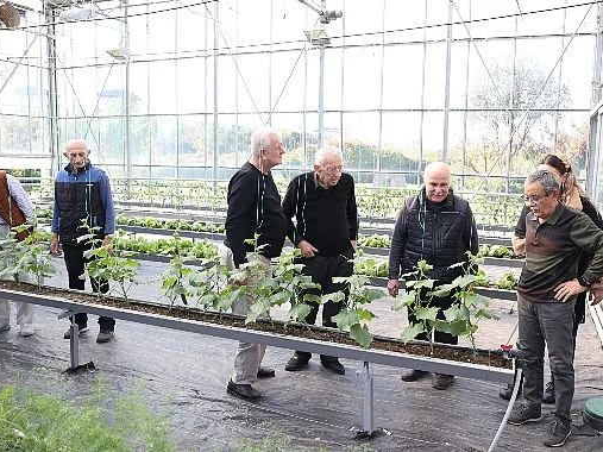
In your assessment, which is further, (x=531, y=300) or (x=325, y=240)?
(x=325, y=240)

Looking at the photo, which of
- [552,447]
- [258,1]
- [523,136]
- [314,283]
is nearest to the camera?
[552,447]

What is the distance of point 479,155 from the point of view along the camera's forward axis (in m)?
10.5

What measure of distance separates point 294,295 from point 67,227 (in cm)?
196

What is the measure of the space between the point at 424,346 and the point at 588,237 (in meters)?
0.93

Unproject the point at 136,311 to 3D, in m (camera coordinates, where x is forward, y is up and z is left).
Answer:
(3.60, -0.52, 1.00)

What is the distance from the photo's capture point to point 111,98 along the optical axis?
14.4 m

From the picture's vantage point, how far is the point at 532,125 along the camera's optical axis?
32.7ft

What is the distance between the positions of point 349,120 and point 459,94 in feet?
7.51

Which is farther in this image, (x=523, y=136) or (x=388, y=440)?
(x=523, y=136)

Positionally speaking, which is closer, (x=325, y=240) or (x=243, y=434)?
(x=243, y=434)

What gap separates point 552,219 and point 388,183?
29.6 feet

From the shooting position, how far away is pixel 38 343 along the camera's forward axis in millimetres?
4151

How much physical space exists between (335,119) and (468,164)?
9.49ft

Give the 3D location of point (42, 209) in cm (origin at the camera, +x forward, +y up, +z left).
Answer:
(996, 27, 433)

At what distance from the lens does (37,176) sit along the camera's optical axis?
15087mm

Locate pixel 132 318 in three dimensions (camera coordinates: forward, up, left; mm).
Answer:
(3487, -542, 992)

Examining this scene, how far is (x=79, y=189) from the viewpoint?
4.18m

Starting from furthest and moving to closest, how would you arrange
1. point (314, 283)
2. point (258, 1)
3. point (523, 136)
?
point (258, 1), point (523, 136), point (314, 283)

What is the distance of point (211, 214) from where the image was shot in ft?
37.2

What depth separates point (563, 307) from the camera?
2672 millimetres

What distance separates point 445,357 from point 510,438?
1.56 feet

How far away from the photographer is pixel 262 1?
12.5 m
